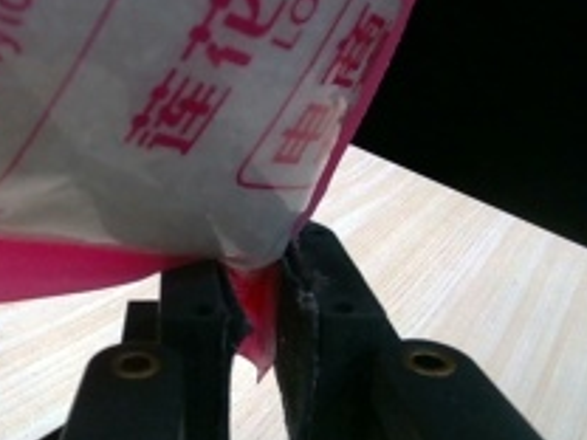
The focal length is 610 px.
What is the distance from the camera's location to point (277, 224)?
3.45 inches

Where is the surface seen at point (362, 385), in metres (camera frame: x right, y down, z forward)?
(0.009, 0.021, 0.081)

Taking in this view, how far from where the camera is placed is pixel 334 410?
0.081 meters

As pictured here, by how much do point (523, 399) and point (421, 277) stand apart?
0.068m

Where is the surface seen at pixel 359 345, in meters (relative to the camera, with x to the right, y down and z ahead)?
(0.008, 0.016, 0.079)

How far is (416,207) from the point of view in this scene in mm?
336

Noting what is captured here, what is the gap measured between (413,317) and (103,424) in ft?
0.657

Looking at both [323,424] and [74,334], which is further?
[74,334]

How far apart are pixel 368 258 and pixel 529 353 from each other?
0.235ft

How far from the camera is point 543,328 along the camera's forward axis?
0.870 ft

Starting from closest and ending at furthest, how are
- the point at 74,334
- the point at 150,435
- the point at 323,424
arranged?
the point at 150,435 → the point at 323,424 → the point at 74,334

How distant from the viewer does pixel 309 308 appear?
0.264 ft

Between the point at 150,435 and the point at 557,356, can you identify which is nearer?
the point at 150,435

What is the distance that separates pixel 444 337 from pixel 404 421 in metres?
0.181

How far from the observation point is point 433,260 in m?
0.290

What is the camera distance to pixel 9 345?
0.567 feet

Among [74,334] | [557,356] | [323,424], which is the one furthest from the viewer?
[557,356]

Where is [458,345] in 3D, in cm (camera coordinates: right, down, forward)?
(6.0, 4.6, 23.8)

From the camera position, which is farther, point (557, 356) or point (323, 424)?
point (557, 356)

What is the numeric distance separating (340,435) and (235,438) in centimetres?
10.2

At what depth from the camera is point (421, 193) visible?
355 mm

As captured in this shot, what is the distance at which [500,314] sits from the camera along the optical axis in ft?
0.874
